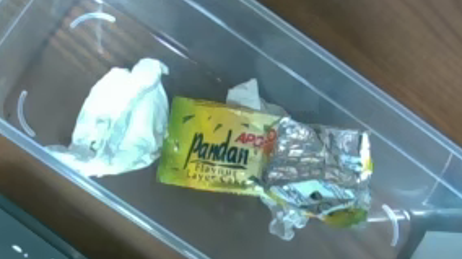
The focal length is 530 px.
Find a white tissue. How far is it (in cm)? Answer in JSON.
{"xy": [121, 121], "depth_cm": 32.6}
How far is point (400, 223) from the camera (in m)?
0.390
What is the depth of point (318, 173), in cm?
30.6
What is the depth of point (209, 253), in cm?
36.9
